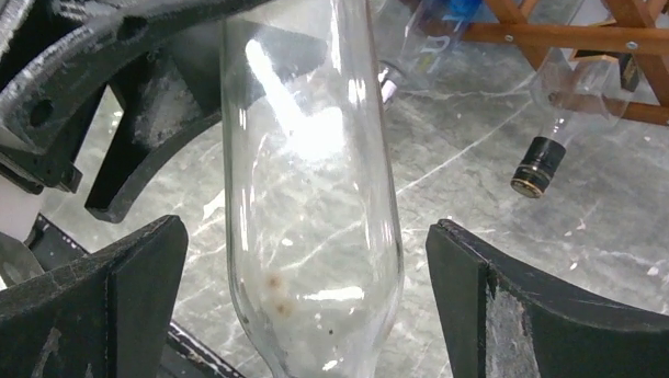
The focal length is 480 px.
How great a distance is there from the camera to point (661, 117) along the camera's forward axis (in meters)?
0.410

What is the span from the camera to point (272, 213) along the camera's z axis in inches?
5.94

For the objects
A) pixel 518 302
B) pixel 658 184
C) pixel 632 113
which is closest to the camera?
pixel 518 302

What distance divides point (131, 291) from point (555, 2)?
542mm

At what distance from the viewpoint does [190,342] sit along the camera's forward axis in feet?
1.612

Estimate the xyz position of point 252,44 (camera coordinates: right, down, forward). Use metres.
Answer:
(-0.028, -0.049, 0.157)

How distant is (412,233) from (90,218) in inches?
13.71

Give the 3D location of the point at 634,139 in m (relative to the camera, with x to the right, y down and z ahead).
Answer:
(0.309, -0.051, 0.492)

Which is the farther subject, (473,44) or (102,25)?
(473,44)

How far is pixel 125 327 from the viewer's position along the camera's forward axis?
0.345 feet

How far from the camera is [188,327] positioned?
1.619 ft

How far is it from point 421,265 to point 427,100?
0.175m

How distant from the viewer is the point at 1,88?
0.110 metres

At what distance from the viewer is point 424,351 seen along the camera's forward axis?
1.565 feet

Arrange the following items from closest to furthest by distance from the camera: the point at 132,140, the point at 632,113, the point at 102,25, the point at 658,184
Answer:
the point at 102,25, the point at 132,140, the point at 632,113, the point at 658,184

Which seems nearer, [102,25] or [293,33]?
[102,25]

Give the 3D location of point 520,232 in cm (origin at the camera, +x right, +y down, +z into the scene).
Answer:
(18.7, 4.4, 48.6)

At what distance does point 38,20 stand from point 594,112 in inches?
16.24

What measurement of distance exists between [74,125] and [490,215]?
16.25 inches

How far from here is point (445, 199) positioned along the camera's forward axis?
495 mm

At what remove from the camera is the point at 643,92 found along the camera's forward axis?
421 mm

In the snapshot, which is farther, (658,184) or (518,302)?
(658,184)

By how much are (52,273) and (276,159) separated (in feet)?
0.241
